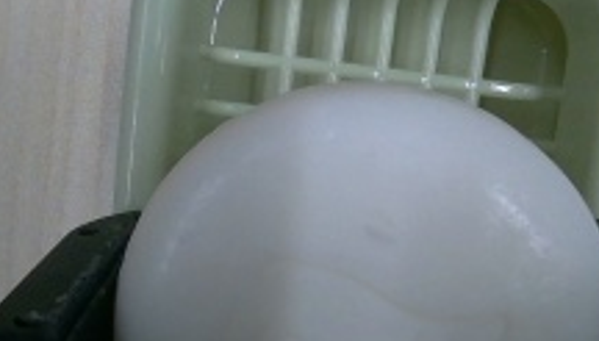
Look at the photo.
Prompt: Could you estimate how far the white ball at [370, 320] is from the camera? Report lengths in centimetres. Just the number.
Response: 6.6

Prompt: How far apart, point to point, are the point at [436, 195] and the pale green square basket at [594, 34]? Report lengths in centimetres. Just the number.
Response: 5.4

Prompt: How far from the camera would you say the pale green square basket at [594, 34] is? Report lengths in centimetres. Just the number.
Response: 10.1

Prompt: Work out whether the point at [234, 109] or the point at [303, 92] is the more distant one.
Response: point at [234, 109]

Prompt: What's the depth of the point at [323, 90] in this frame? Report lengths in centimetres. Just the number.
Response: 7.5

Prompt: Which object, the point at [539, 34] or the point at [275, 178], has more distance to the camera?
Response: point at [539, 34]

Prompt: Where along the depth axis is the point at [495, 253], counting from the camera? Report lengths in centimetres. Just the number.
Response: 6.6

